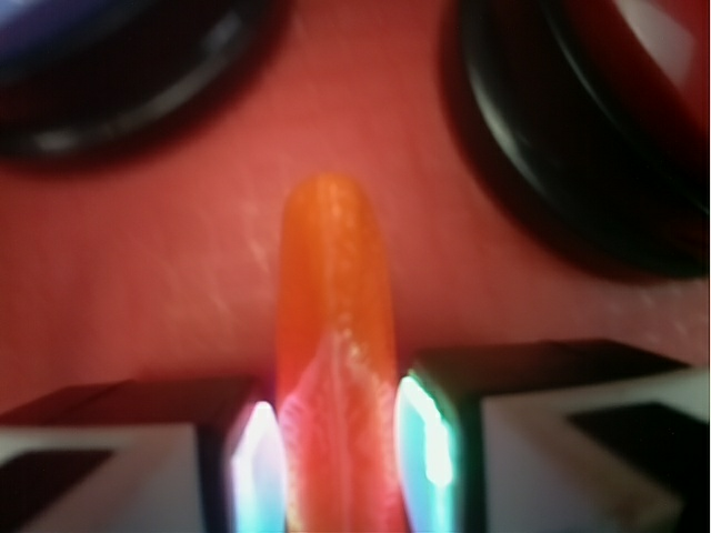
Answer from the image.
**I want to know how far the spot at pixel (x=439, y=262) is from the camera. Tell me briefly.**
Approximately 72 millimetres.

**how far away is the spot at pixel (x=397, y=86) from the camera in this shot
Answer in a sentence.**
The camera is 74 millimetres from the spot at pixel (x=397, y=86).

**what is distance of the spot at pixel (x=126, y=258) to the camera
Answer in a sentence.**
I'd say 68 millimetres.

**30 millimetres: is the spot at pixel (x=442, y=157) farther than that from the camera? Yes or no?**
Yes

